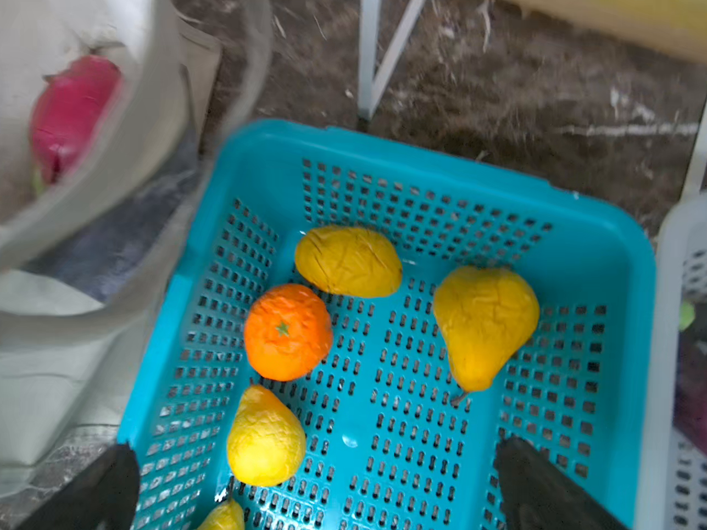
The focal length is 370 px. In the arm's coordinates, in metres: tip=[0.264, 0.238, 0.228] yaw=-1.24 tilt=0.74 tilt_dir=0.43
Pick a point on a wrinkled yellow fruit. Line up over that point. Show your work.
Wrinkled yellow fruit: pixel (345, 260)
Where the gripper would land: (338, 389)
Error right in the picture ≈ 0.008 m
Error up in the picture ≈ 0.086 m
Picture right, in the arm's axes = (cos(yaw), sin(yaw)) = (cos(-1.24), sin(-1.24)) = (0.325, -0.946)
Picture up, in the arm's axes = (-sin(yaw), cos(yaw)) = (0.946, 0.325)
Move = error right × picture right + error up × picture up = 0.008 × (0.325, -0.946) + 0.086 × (0.946, 0.325) = (0.084, 0.020) m
Goal = tip + move = (0.264, 0.238) + (0.084, 0.020) = (0.348, 0.258) m
Length of the move = √(0.084² + 0.020²) = 0.086 m
Lined up already (within 0.02 m)? 0.086 ≥ 0.02, so no
